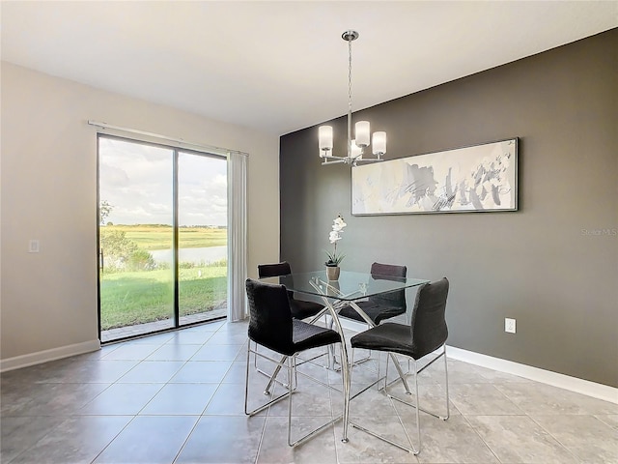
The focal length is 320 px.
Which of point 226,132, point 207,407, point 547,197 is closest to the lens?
point 207,407

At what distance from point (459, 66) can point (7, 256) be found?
4332mm

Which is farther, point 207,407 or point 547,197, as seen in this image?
point 547,197

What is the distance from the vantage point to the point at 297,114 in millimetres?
4000

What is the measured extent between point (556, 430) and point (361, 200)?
2643 millimetres

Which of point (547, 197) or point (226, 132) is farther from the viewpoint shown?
point (226, 132)

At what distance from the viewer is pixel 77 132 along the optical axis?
10.4ft

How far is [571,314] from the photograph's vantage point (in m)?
2.47

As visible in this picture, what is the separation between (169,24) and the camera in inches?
87.9

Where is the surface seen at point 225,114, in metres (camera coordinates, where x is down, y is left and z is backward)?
(-1.49, 1.06, -4.00)

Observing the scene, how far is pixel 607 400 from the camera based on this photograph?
2.28 m

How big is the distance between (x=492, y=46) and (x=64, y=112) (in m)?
3.90

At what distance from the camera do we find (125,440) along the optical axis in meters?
1.85

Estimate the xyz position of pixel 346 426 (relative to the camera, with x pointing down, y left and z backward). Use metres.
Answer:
(1.16, -0.22, -1.88)

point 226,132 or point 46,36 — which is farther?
point 226,132

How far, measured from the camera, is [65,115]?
308 centimetres

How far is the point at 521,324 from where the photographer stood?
2699 mm

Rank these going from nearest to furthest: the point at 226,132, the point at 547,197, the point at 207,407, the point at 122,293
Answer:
the point at 207,407 → the point at 547,197 → the point at 122,293 → the point at 226,132

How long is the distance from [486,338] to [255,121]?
12.1 feet

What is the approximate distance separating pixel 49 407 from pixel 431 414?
8.59 feet

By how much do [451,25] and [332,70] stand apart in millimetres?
1012

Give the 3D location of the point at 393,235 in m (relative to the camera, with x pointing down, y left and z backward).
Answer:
(0.04, -0.96, -3.58)

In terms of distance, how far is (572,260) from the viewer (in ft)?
8.09
